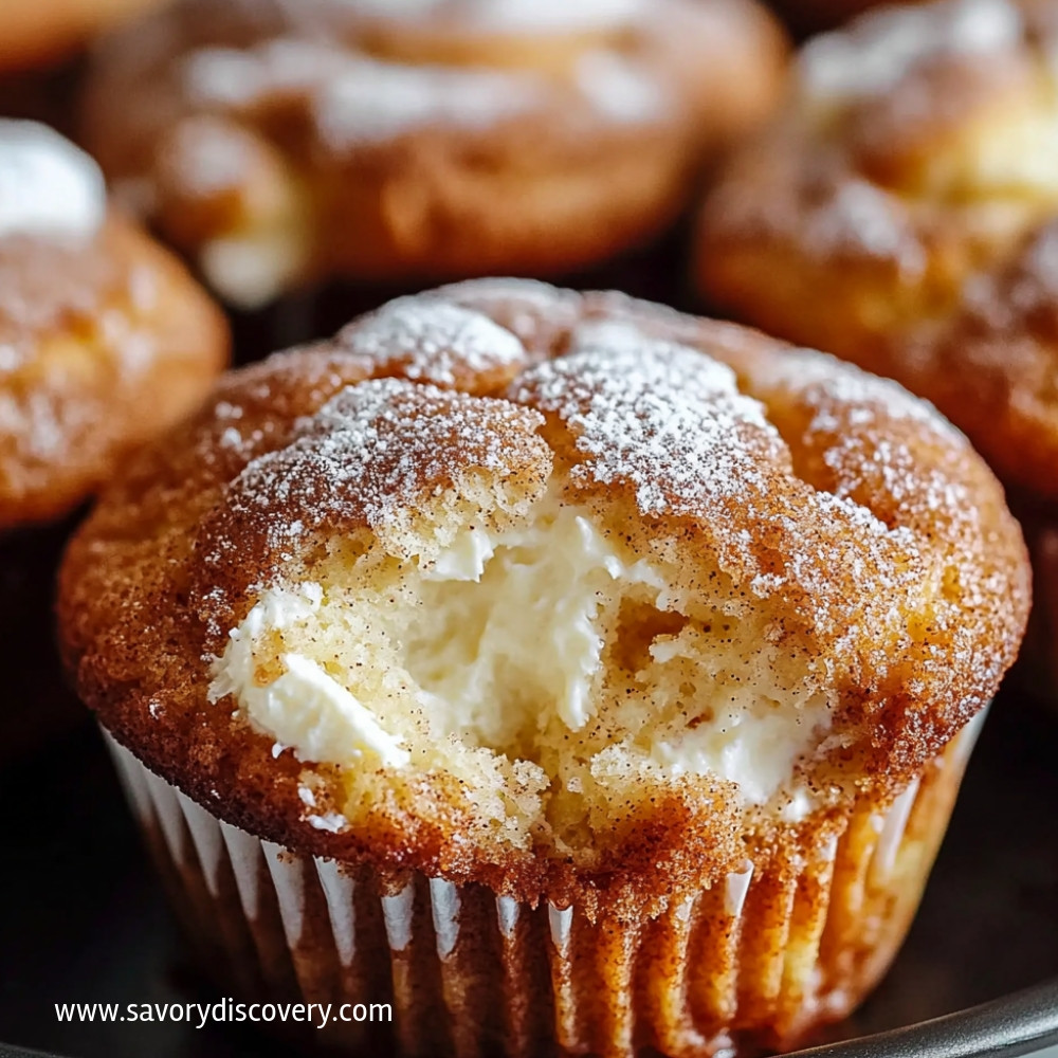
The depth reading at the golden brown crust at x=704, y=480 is 158 mm.
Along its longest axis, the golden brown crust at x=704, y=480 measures 74 mm.
